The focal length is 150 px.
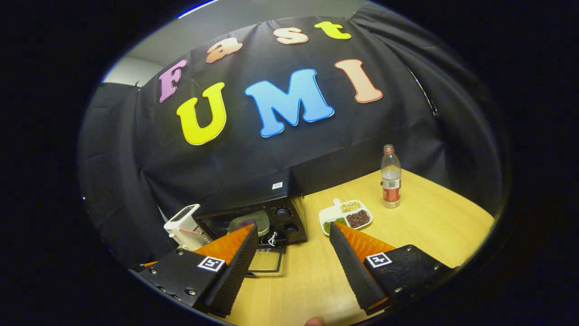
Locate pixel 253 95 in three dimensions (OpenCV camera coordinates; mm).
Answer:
(-161, -341, 535)

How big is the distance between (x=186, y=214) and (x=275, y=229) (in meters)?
0.398

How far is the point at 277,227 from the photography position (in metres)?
0.364

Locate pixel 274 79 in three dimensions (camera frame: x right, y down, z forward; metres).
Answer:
(-0.070, -0.424, 0.516)

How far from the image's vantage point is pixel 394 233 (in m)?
0.267

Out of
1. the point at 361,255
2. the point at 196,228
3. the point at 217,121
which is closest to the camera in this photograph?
the point at 361,255

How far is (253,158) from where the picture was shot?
0.610m

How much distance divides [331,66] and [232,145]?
61.7cm

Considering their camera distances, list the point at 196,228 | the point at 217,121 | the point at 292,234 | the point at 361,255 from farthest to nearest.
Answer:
the point at 217,121
the point at 196,228
the point at 292,234
the point at 361,255

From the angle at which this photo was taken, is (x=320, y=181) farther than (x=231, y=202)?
Yes

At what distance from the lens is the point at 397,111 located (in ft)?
1.705

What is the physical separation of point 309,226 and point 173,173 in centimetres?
80.4

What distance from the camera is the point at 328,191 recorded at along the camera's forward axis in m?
0.647

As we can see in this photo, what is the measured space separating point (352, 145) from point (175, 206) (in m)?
1.084

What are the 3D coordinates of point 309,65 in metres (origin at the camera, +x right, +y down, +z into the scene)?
(0.081, -0.509, 0.495)

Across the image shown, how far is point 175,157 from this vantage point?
2.049ft

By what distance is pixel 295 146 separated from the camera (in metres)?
0.587

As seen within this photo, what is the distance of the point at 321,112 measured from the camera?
0.541 meters

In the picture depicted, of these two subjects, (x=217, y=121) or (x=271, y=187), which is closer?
(x=271, y=187)

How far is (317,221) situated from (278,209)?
0.195 metres

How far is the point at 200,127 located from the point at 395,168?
803 mm

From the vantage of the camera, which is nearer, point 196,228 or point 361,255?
point 361,255

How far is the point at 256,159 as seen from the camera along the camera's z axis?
611 millimetres
